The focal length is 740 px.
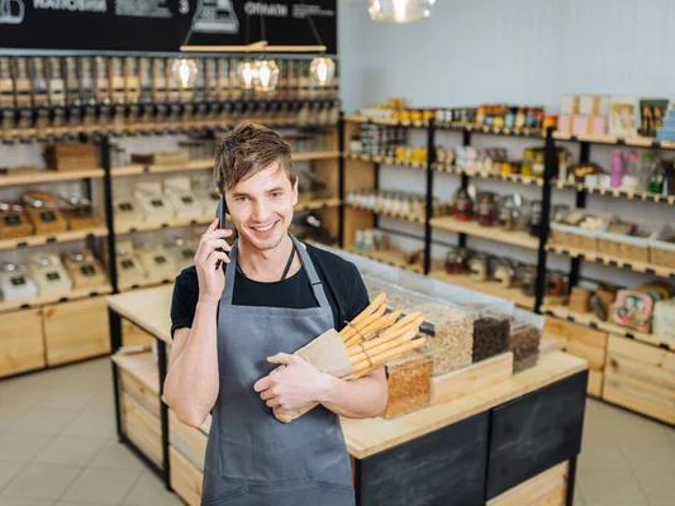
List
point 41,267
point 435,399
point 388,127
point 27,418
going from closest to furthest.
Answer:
point 435,399 → point 27,418 → point 41,267 → point 388,127

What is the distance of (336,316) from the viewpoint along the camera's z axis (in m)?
1.81

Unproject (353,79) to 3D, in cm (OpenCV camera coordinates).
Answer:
(16, -165, 700)

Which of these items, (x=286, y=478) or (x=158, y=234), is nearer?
(x=286, y=478)

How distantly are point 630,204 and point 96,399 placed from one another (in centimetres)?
376

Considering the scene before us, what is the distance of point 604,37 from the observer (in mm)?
4937

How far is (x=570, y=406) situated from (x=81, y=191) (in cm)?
409

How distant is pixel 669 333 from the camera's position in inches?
174

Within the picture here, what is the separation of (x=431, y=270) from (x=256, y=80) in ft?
8.71

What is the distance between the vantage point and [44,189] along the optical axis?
220 inches

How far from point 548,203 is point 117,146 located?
3.24 m

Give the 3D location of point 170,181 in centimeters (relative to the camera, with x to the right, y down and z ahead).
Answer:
(-135, -58, 594)

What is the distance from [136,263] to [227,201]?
4.19 metres

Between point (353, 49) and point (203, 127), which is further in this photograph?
point (353, 49)

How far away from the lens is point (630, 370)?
15.0 ft

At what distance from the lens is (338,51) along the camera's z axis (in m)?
6.91

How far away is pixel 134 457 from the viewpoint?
4.04m

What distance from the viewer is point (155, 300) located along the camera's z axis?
3953 millimetres

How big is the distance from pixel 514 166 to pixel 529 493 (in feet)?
8.84

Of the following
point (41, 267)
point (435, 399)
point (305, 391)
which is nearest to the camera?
point (305, 391)

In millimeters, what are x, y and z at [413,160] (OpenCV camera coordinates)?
(614, -752, 5971)

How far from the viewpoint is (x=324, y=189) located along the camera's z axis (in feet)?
22.0

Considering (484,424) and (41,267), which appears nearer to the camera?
(484,424)
